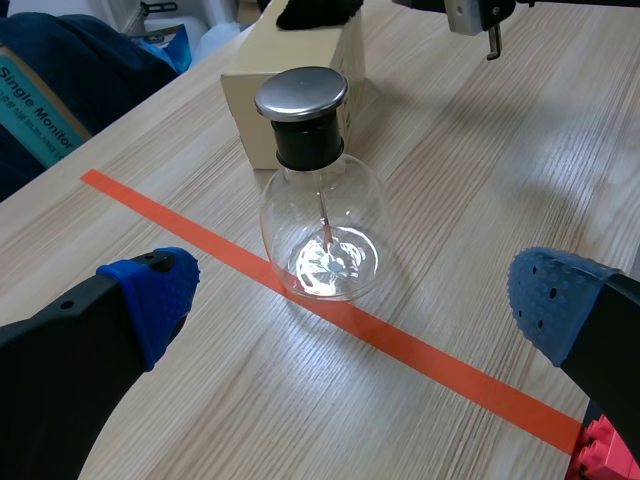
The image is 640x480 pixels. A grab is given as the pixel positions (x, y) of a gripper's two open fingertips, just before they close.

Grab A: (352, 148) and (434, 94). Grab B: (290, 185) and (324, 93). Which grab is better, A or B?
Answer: B

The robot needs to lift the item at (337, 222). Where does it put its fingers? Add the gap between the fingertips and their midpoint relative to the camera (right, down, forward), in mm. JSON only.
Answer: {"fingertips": [[264, 164], [352, 108]], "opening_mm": 64, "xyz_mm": [-7, -64, 224]}

